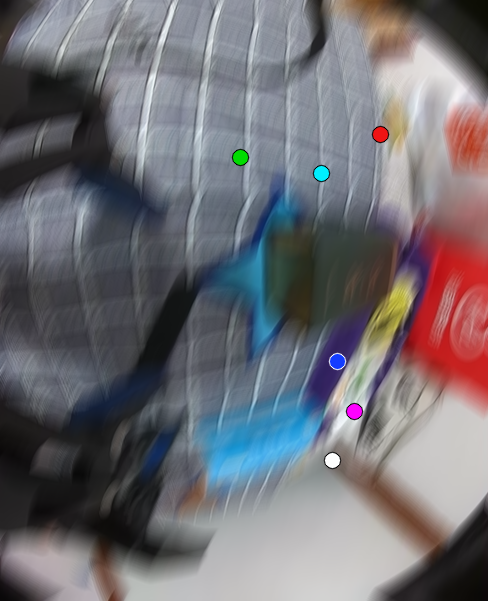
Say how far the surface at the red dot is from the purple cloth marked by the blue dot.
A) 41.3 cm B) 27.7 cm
B
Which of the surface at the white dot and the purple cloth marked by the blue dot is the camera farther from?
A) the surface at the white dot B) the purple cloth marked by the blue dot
A
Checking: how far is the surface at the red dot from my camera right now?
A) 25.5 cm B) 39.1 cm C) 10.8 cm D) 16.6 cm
D
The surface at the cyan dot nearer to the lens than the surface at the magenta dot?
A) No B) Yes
B
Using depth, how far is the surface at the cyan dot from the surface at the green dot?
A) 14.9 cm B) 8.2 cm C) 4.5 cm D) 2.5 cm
B
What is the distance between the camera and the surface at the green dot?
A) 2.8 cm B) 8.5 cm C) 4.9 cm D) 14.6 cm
D
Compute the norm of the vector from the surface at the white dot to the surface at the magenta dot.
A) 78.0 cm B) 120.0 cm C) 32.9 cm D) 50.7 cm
D
